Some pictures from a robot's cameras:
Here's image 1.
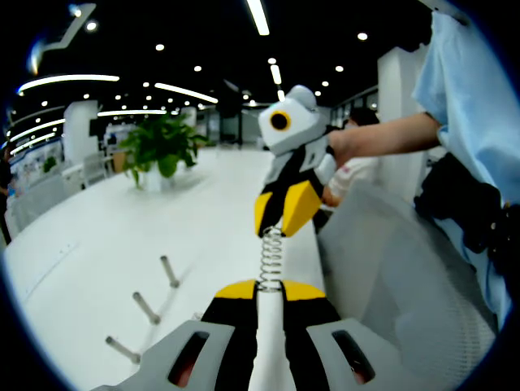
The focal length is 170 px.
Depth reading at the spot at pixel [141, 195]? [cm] 54.4 cm
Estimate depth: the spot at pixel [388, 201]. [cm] 22.9 cm
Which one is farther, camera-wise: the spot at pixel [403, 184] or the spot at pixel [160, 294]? the spot at pixel [403, 184]
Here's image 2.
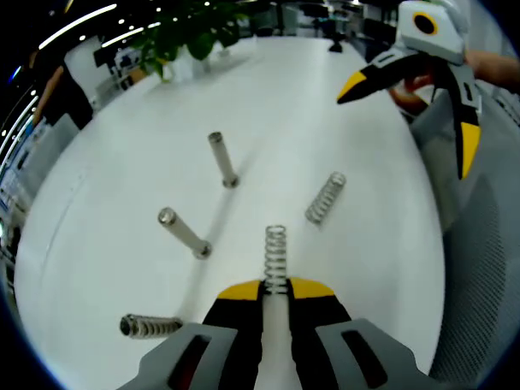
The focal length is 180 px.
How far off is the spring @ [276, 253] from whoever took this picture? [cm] 13.2 cm
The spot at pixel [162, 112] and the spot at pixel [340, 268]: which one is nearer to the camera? the spot at pixel [340, 268]
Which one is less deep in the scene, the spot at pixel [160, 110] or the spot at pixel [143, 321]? the spot at pixel [143, 321]
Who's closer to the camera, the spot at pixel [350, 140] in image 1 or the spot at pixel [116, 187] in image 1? the spot at pixel [350, 140] in image 1
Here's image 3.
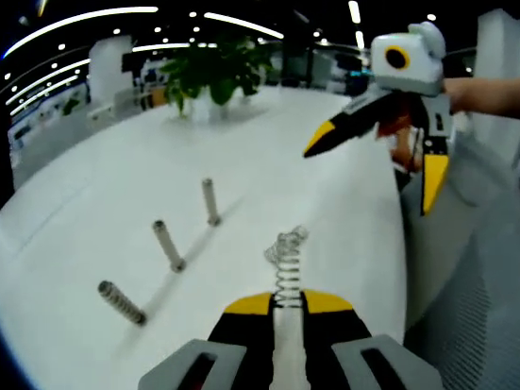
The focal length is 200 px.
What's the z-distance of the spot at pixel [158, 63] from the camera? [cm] 378.7 cm
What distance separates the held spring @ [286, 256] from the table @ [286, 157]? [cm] 28.1 cm
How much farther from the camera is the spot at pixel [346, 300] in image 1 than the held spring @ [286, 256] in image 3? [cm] 7.6 cm
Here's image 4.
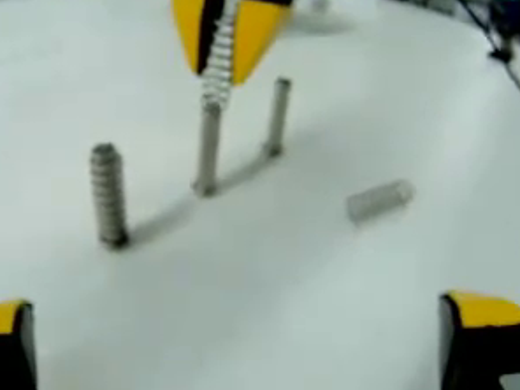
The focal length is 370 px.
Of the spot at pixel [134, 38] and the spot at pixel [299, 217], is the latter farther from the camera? nope
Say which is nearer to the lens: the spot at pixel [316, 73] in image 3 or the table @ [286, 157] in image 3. the table @ [286, 157] in image 3
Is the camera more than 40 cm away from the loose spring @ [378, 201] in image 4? nope
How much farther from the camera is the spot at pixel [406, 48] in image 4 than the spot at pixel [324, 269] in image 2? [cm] 55.2 cm
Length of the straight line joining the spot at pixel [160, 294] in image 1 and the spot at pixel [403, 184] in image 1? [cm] 192.7 cm
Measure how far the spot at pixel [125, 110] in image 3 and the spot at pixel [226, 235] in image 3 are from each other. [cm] 298.2 cm
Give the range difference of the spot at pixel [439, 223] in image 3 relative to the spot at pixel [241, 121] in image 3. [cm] -43.2 cm
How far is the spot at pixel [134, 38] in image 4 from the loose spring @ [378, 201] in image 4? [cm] 43.1 cm
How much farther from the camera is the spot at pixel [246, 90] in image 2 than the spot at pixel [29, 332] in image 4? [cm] 23.5 cm
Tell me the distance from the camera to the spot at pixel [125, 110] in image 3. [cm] 217.1 cm
